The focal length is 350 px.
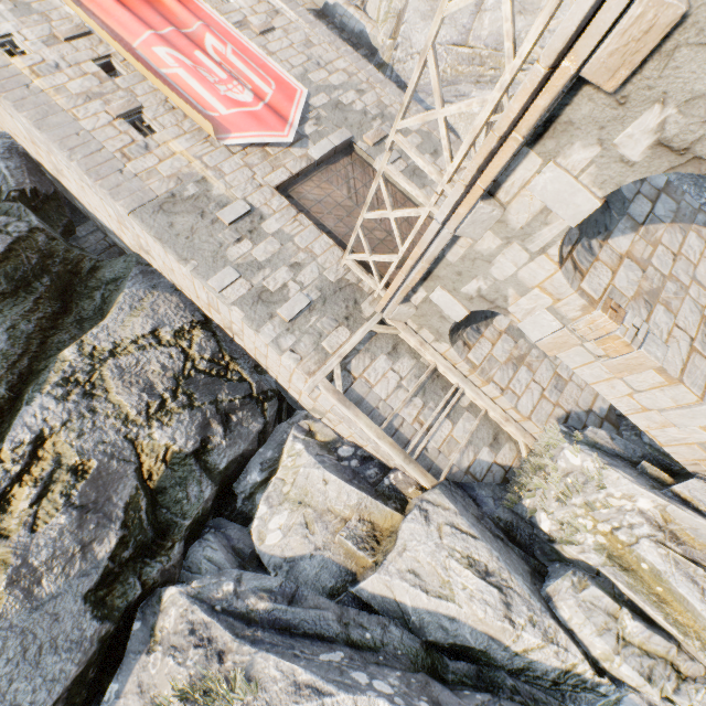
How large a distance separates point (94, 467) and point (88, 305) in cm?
452

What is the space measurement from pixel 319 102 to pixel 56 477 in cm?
1100

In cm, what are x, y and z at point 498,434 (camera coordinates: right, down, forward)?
(325, 182, 791)

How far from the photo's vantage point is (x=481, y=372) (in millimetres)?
7695

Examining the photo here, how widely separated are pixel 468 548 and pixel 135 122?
11.7 m

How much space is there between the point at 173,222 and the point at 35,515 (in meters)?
5.95

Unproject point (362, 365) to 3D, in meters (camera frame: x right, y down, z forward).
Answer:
(0.20, 0.28, 7.68)

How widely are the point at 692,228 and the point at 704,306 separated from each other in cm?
165

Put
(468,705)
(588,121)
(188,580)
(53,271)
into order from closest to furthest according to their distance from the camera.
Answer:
(588,121)
(468,705)
(188,580)
(53,271)

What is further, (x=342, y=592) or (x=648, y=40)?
(x=342, y=592)

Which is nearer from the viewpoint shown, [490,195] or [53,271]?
[490,195]

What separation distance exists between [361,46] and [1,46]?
13.8 meters

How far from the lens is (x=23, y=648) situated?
4766 mm

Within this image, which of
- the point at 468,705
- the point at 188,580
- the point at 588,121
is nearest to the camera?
the point at 588,121

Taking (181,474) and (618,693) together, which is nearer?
(618,693)

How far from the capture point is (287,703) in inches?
167

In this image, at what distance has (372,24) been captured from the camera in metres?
16.2

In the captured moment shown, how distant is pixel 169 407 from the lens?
7.46 meters

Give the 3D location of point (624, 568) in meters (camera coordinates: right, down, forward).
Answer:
(4.19, 3.32, 5.43)

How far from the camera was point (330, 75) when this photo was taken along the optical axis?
10.7 m

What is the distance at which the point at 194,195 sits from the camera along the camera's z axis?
26.6 ft

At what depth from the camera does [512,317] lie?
5.97 meters

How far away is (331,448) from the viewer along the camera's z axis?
8.30 meters
